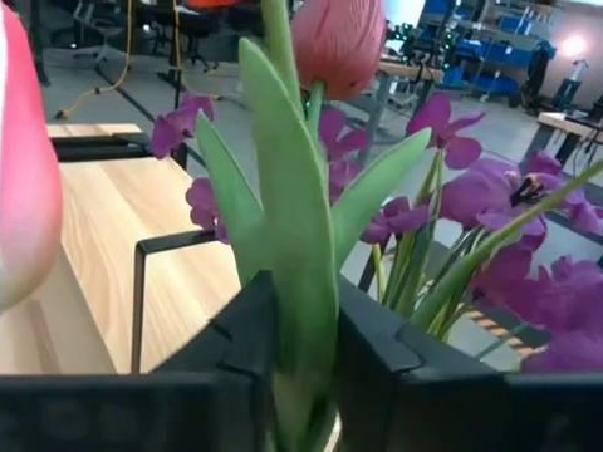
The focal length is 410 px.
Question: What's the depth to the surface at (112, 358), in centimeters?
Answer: Looks like 29.1 centimeters.

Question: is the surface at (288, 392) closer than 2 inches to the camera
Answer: No.

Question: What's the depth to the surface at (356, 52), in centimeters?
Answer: Roughly 13.4 centimeters.

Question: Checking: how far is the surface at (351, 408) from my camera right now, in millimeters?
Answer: That's 80 millimeters.

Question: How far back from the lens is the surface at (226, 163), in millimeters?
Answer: The surface at (226, 163) sits about 123 millimeters away.

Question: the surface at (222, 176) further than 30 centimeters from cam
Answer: No.

